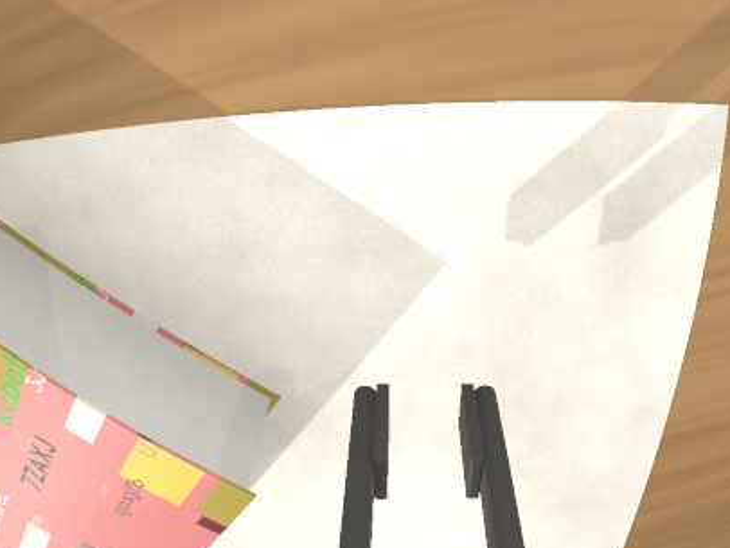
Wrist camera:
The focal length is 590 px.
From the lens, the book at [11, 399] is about 0.113m away.
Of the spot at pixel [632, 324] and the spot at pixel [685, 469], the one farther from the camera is the spot at pixel [685, 469].
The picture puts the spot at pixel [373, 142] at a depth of 0.118m.
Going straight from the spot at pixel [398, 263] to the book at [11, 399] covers 0.093m.
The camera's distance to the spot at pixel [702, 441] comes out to 0.155m.
